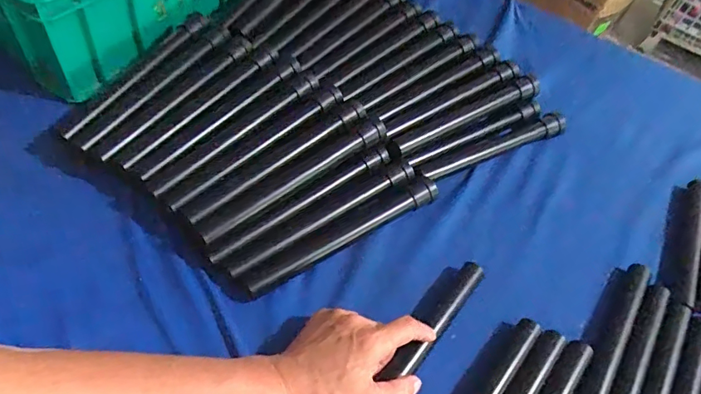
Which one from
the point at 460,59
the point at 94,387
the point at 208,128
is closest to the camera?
the point at 94,387

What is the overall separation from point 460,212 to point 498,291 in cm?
10.1

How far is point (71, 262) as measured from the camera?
476 mm

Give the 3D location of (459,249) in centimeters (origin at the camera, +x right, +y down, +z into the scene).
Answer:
(12.8, 6.2, 55.8)

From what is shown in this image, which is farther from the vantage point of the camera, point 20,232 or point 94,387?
point 20,232

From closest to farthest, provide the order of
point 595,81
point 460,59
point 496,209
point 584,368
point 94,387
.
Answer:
point 94,387, point 584,368, point 496,209, point 460,59, point 595,81

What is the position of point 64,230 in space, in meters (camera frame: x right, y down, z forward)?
(-0.291, 0.034, 0.484)

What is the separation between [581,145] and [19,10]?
692 mm

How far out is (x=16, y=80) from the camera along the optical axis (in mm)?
575

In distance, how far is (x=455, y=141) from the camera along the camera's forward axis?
623 mm

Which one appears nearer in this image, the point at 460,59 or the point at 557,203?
the point at 557,203

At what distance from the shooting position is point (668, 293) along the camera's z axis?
523mm

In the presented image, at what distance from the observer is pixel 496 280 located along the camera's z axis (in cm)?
54.5

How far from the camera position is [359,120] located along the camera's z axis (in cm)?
56.8

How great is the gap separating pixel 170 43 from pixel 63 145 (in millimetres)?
188

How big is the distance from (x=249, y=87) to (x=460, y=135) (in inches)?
10.84

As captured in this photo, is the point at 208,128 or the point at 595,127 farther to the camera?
the point at 595,127

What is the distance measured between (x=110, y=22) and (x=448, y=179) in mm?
441

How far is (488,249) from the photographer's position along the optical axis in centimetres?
56.7

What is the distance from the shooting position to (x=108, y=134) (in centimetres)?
51.5

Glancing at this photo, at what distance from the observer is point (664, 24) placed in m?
1.907

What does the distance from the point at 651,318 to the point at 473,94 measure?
0.334 meters

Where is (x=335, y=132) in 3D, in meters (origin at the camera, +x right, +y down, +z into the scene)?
(-0.017, -0.075, 0.556)
